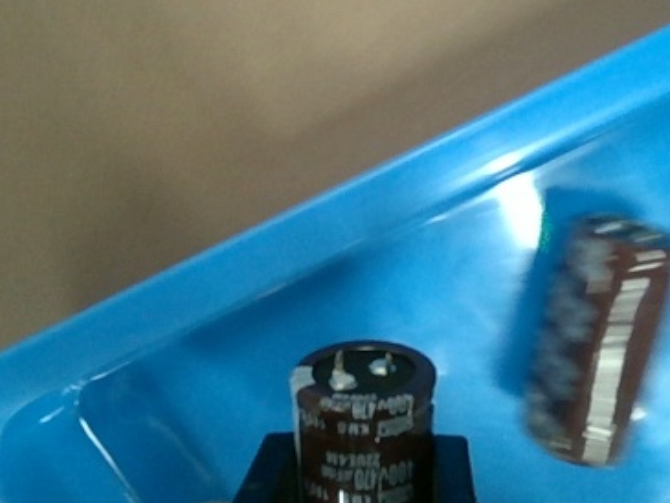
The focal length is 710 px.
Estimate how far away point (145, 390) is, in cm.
19.6
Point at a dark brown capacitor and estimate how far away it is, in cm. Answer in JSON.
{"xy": [362, 395], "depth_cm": 13.6}
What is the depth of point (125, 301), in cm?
15.6
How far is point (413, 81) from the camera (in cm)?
18.1
